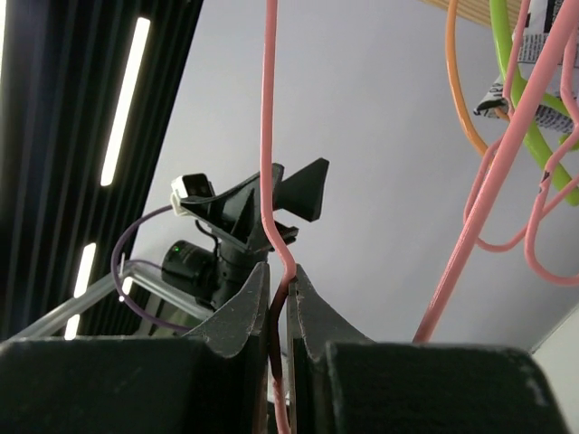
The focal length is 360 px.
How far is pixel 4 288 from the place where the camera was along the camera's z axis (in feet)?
7.431

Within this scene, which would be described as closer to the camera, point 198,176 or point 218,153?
point 198,176

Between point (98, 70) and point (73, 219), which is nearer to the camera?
point (98, 70)

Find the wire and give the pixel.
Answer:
(270, 136)

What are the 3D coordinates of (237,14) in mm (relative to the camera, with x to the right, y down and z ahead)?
(-104, -412, 706)

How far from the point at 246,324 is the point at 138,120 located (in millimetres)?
2756

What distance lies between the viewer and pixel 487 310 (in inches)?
30.80

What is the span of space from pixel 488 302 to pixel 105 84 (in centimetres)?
221.8

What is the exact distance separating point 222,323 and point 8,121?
6.984ft

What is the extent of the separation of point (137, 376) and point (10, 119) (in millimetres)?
2161

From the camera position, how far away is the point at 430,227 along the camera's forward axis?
2.466 feet

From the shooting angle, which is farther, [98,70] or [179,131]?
[98,70]

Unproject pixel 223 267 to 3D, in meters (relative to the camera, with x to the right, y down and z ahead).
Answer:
(-0.076, 0.055, 0.412)

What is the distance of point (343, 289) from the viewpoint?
0.865 meters

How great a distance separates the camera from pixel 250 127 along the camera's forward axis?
30.83 inches

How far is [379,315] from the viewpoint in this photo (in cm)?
86.2

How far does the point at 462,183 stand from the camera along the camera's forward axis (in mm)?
702

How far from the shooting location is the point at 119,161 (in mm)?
2574
